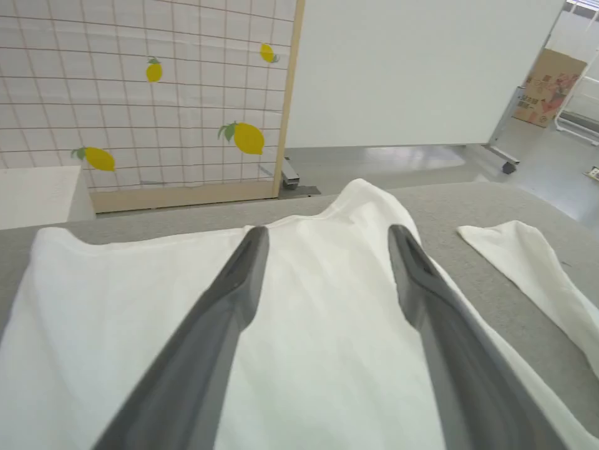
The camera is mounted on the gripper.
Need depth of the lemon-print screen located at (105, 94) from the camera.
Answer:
approximately 62.2 centimetres
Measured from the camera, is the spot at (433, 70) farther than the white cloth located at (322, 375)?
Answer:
yes
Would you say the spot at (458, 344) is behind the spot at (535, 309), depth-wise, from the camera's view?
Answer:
no
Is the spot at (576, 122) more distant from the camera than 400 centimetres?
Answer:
no
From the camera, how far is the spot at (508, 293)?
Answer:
approximately 29.4 centimetres
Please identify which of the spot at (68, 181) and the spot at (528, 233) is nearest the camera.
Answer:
the spot at (528, 233)
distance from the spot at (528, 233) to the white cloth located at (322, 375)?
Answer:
approximately 33.9 centimetres
